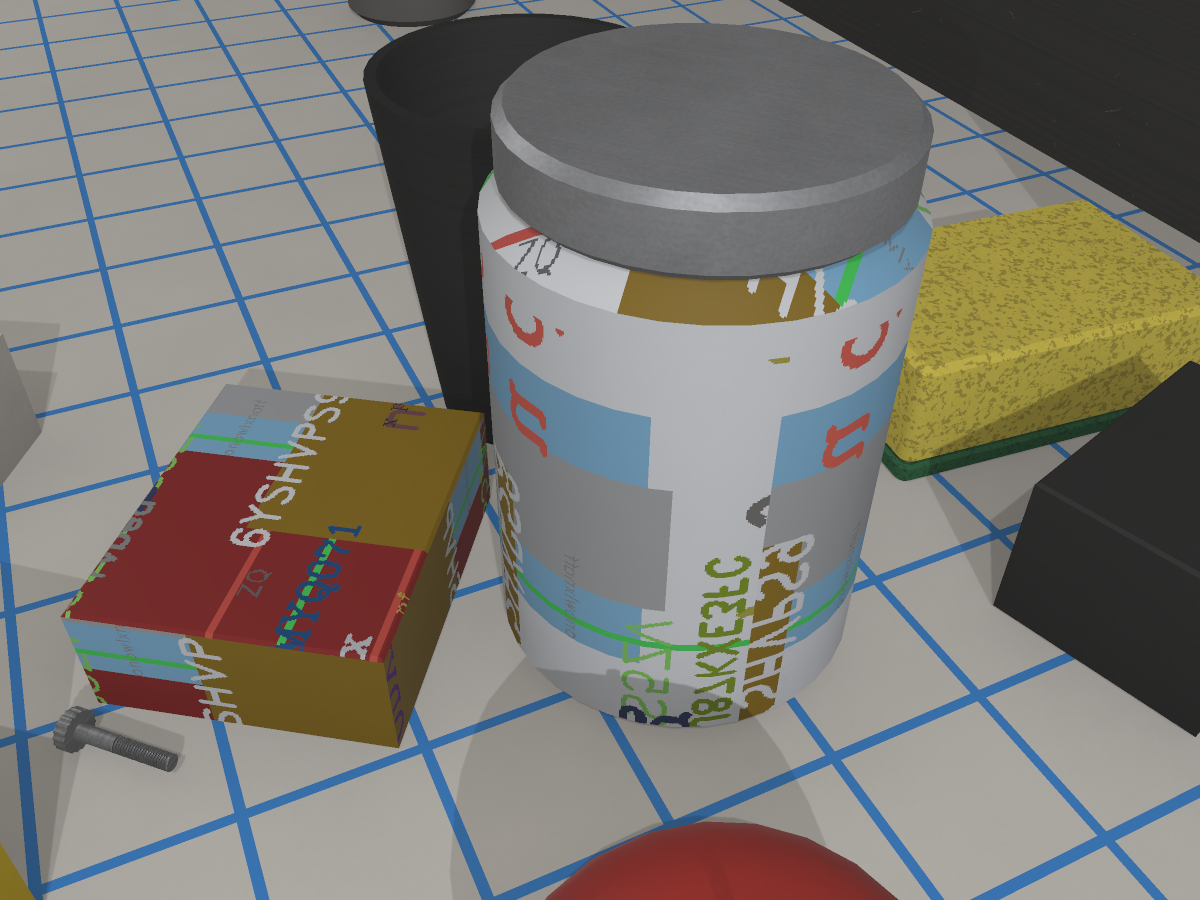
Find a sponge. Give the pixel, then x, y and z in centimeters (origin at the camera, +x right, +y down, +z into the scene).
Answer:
(1035, 336), at (11.7, -3.0, 30.2)

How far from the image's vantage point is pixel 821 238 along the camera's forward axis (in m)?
0.174

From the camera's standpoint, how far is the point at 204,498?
262 millimetres

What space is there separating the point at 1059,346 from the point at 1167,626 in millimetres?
88

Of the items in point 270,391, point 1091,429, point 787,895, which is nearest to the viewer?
point 787,895

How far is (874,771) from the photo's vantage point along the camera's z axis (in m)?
0.243

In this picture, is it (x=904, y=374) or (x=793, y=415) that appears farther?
(x=904, y=374)

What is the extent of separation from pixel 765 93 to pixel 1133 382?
181mm

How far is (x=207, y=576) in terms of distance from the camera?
243 mm

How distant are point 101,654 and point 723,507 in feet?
0.457

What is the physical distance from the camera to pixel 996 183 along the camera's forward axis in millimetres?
455

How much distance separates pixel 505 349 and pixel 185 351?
0.194 meters

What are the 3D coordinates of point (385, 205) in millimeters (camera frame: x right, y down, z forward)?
(-83, -95, 437)

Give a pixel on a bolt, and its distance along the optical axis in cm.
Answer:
(85, 732), 24.1 cm

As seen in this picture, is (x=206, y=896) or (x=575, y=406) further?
(x=206, y=896)

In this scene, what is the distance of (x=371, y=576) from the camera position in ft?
0.800

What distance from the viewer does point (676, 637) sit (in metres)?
0.225

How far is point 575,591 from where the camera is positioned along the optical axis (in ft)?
0.744

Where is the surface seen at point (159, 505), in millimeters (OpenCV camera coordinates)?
(-102, 13, 260)
